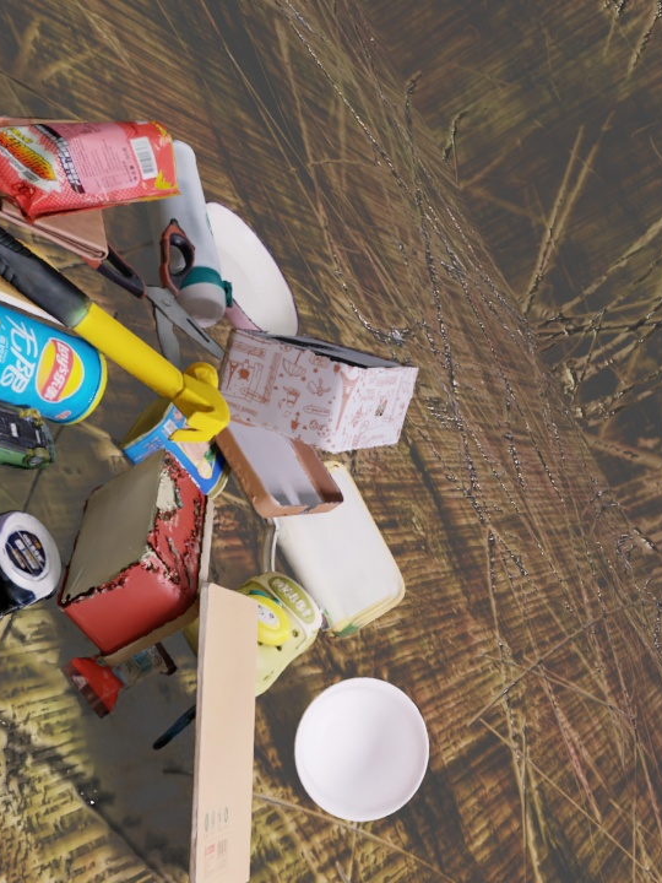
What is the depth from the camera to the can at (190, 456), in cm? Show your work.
Opposite edges: (137, 419), (217, 495)
Actual size across the line of sight ≈ 9.9 cm
Size in pixels = √((217 − 137)² + (495 − 419)²) = 110 px
Focal length ≈ 1120 px
Distance = focal length × actual size / size in pixels = 1120 × 9.9 / 110 = 100.8 cm
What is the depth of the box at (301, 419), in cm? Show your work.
Opposite edges: (218, 387), (415, 387)
Actual size across the line of sight ≈ 18.1 cm
Size in pixels = 415 − 218 = 197 px
Distance = focal length × actual size / size in pixels = 1120 × 18.1 / 197 = 102.9 cm
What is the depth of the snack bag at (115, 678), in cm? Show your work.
Opposite edges: (79, 694), (160, 643)
Actual size across the line of sight ≈ 6.9 cm
Size in pixels = √((160 − 79)² + (694 − 643)²) = 96 px
Distance = focal length × actual size / size in pixels = 1120 × 6.9 / 96 = 80.5 cm
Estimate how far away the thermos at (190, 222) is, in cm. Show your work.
Opposite edges: (172, 140), (221, 320)
Actual size across the line of sight ≈ 19.9 cm
Size in pixels = √((221 − 172)² + (320 − 140)²) = 187 px
Distance = focal length × actual size / size in pixels = 1120 × 19.9 / 187 = 119.2 cm
